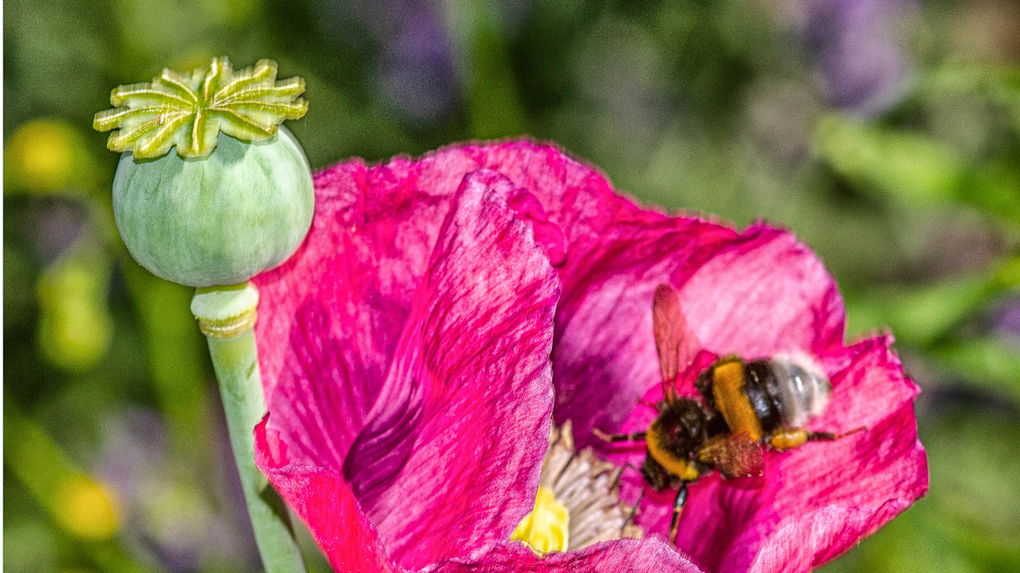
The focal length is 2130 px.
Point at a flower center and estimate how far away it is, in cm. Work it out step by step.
Position in the image: (575, 500)
Endpoints: (568, 423), (571, 549)
Size in the image = √((571 - 568)² + (549 - 423)²) = 126 px
Real size ≈ 1.5 cm
Distance from the camera = focal length × real size / size in the image = 2130 × 1.5 / 126 = 25.4 cm
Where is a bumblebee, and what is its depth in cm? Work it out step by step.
Position in the image: (723, 409)
Endpoints: (596, 435), (831, 389)
Size in the image = √((831 - 596)² + (435 - 389)²) = 239 px
Real size ≈ 2.7 cm
Distance from the camera = focal length × real size / size in the image = 2130 × 2.7 / 239 = 24.1 cm
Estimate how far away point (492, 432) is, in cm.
20.3
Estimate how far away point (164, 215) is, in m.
0.181
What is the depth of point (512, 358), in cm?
20.2
